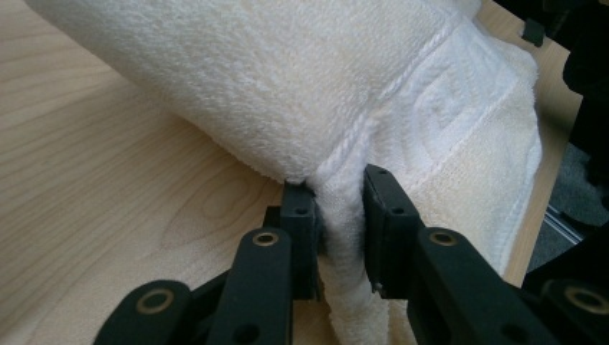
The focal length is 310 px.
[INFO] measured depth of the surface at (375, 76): 113 millimeters
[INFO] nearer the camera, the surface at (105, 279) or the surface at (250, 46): the surface at (250, 46)
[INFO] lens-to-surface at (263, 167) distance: 96 millimeters
